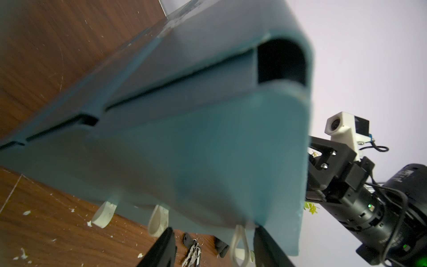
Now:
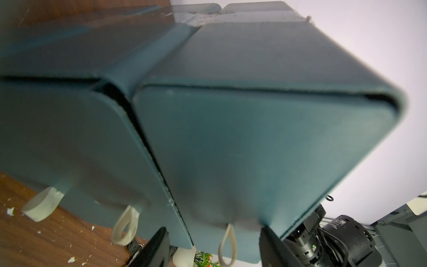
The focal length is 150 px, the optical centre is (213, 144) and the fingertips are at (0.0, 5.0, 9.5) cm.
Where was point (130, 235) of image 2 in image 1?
[162, 229]
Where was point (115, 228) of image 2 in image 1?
[150, 224]
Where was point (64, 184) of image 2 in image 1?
[114, 198]
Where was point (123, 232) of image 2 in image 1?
[158, 226]
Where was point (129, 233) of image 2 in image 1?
[161, 227]
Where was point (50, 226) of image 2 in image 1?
[118, 231]
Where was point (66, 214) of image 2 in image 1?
[127, 221]
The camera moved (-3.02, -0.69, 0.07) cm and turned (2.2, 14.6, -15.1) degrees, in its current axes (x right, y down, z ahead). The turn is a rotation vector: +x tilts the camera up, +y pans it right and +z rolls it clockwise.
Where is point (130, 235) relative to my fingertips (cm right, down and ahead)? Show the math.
Match in image 1: (162, 229)
Lens distortion: small
With the camera's turn undone = (162, 229) rotated by (-2.2, -14.6, 15.1) degrees = (86, 226)
Disparity in x = 86 - 130 = -44 px
Pixels from centre = 86 - 213 = -127 px
Depth = (focal length · move right - pixels from centre · move ahead) / disparity = (150 · (-3.02) - (-127) · 0.07) / (-44) = (-453 - (-8.89)) / (-44) = -444.11 / (-44) = 10.1 cm
Right of the camera ≈ -5.6 cm
Down from the camera ≈ 5.7 cm
Offset = (right, down, depth) - fingertips = (-5.6, 5.7, 10.1) - (0.0, 5.0, 9.5) = (-5.6, 0.7, 0.6) cm
Would the fingertips close on that exact spot? no
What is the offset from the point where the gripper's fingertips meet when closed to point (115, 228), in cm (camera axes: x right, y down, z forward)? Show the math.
Match in image 1: (150, 224)
Lens distortion: small
With the camera's turn undone = (150, 224) rotated by (-2.2, -14.6, 15.1) degrees = (71, 218)
Disparity in x = 71 - 115 = -44 px
Pixels from centre = 71 - 213 = -142 px
Depth = (focal length · move right - pixels from centre · move ahead) / disparity = (150 · (-3.02) - (-142) · 0.07) / (-44) = (-453 - (-9.94)) / (-44) = -443.06 / (-44) = 10.1 cm
Right of the camera ≈ -6.6 cm
Down from the camera ≈ 5.3 cm
Offset = (right, down, depth) - fingertips = (-6.6, 5.3, 10.1) - (0.0, 5.0, 9.5) = (-6.6, 0.3, 0.6) cm
Would the fingertips close on that exact spot? no
